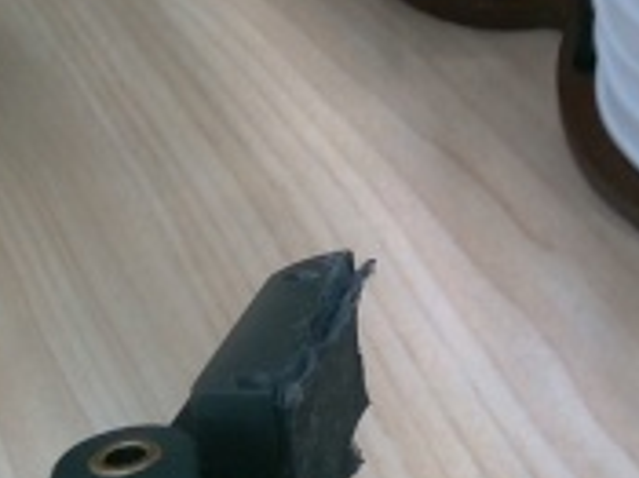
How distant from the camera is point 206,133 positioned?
24.6 centimetres

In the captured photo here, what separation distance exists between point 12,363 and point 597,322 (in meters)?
0.153

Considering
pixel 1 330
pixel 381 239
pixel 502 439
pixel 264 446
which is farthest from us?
pixel 1 330

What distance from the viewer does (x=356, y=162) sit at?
0.731ft

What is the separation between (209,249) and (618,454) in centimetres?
12.0

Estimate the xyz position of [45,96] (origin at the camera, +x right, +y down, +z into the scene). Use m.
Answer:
(-0.084, -0.045, 0.275)

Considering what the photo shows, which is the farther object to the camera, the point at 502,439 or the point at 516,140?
the point at 516,140

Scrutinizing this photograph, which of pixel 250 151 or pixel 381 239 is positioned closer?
pixel 381 239

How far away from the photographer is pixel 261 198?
0.228 m

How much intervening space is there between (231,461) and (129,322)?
0.154 m

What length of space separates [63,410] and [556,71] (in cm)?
15.4

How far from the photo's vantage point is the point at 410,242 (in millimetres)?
205

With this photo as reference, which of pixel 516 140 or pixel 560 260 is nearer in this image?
pixel 560 260

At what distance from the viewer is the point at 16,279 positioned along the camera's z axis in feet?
0.796

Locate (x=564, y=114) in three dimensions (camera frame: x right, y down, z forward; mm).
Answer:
(62, -32, 197)

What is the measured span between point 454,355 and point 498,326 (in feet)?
0.041

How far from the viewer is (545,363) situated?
0.583ft

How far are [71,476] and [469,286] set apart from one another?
0.136m

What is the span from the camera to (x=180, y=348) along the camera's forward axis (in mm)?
213

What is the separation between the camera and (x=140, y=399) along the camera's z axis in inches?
8.27

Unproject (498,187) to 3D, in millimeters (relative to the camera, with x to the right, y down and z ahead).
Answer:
(47, -13, 204)

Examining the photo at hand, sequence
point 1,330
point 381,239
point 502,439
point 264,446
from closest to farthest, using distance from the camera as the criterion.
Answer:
point 264,446 < point 502,439 < point 381,239 < point 1,330

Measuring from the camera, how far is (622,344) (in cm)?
17.3
